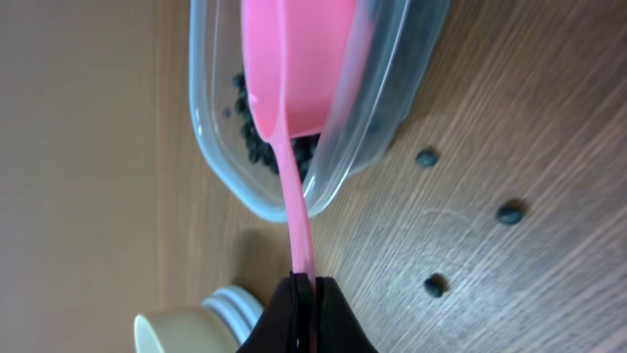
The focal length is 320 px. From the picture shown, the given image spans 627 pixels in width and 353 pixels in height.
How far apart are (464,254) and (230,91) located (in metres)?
0.158

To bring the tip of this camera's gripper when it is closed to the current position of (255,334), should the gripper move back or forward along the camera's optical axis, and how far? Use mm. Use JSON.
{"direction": "back", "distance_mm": 34}

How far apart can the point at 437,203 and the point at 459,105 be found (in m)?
0.050

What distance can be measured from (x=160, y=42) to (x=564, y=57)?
1.419ft

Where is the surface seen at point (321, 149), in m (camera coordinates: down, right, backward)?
(-0.010, 0.004, -0.118)

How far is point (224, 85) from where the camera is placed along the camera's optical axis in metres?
0.188

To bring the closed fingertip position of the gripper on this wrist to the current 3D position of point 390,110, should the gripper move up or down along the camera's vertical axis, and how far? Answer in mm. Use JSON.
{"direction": "up", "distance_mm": 66}

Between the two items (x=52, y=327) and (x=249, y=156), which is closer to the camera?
(x=249, y=156)

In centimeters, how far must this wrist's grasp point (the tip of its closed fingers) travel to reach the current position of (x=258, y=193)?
7.7

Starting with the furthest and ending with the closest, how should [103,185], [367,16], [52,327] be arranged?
[52,327] → [103,185] → [367,16]

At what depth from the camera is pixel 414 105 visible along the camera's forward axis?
164 millimetres

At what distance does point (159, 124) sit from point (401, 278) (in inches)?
16.40

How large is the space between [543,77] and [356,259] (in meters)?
0.145

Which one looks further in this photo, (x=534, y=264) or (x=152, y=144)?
(x=152, y=144)

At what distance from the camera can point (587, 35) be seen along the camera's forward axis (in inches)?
4.40

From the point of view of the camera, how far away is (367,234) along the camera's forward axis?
0.669 ft

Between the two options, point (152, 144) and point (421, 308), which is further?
point (152, 144)

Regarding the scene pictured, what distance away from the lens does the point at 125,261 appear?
0.578 meters

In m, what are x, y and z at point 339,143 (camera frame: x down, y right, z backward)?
(-0.011, 0.010, -0.113)

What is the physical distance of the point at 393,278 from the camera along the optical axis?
19.4cm

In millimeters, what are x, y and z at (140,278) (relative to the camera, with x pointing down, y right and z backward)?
(203, -335, -622)

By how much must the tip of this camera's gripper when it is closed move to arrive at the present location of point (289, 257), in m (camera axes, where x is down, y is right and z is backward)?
(0.035, -0.018, -0.180)

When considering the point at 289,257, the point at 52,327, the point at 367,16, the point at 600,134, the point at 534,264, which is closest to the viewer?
the point at 367,16

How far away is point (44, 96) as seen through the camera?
38.0 cm

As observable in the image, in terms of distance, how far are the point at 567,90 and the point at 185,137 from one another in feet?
1.249

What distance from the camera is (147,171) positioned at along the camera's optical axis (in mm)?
515

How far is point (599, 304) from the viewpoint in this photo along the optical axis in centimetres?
12.2
